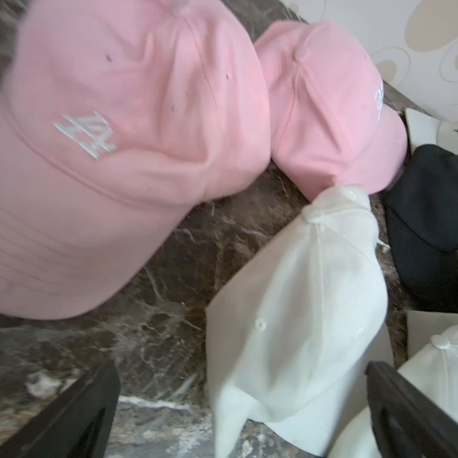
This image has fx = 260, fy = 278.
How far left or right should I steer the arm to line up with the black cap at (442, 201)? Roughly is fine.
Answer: Something like 27 centimeters right.
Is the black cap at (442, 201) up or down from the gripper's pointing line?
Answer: It's down.
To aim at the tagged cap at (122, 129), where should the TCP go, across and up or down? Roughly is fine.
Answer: About 8 centimeters left and 7 centimeters up.
